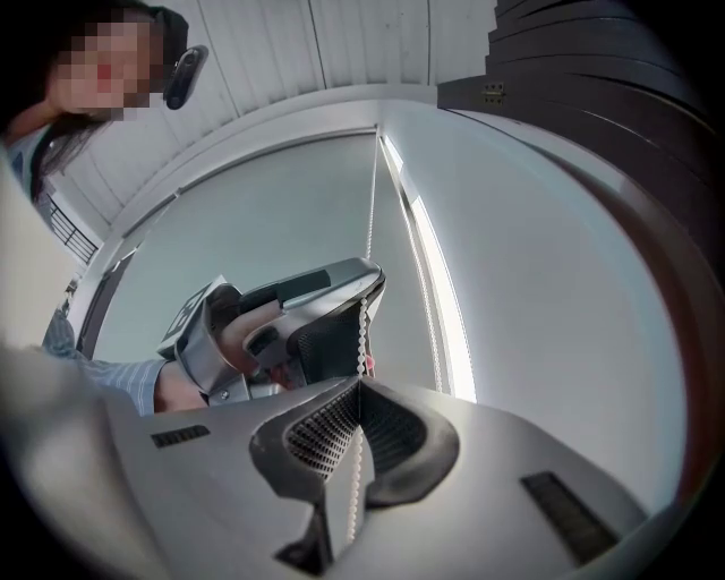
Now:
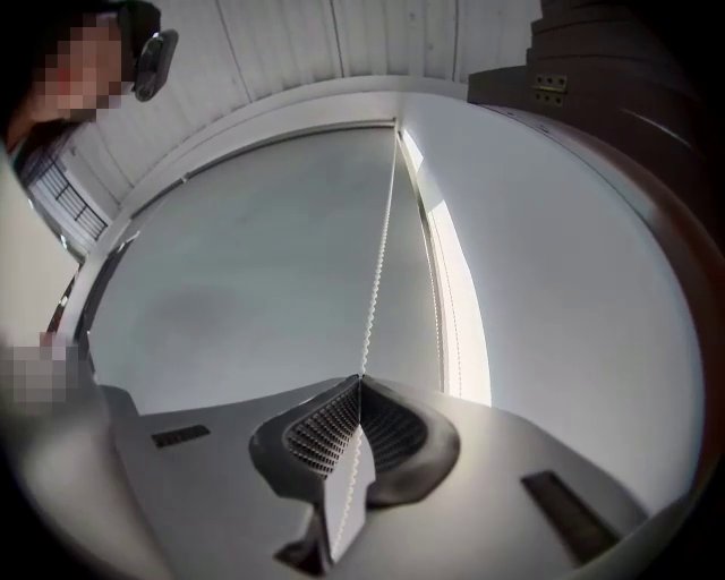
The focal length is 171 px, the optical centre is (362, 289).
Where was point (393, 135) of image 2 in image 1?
[375, 141]
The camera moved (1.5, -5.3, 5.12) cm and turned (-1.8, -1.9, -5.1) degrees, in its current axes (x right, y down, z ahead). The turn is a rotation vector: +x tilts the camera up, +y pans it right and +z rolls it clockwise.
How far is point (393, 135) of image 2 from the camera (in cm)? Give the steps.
Same point in image 1: (375, 141)
Lens distortion: too large to triangulate
Depth ≈ 70.6 cm
